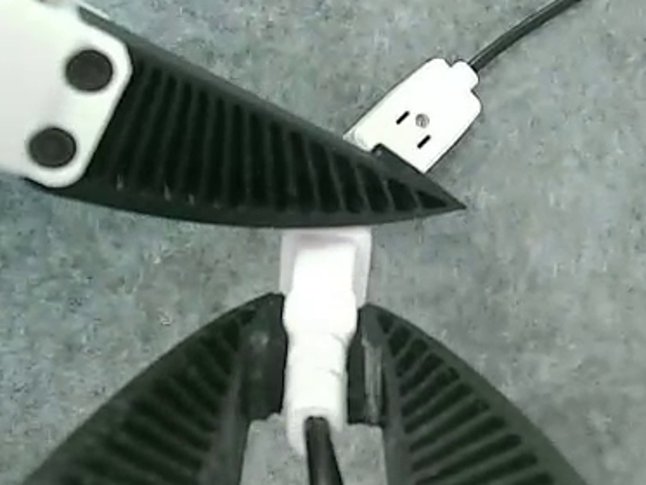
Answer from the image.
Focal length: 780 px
Q: Say the depth of the spot at pixel (392, 359). A rough figure will do.
A: 12 cm
Q: distance from the spot at pixel (329, 239) to the spot at pixel (144, 174)? A rough figure will do.
A: 4 cm
Q: What's the as-the-crow-flies distance from the spot at pixel (357, 321) to the spot at pixel (63, 220)? A rough figure will do.
A: 19 cm
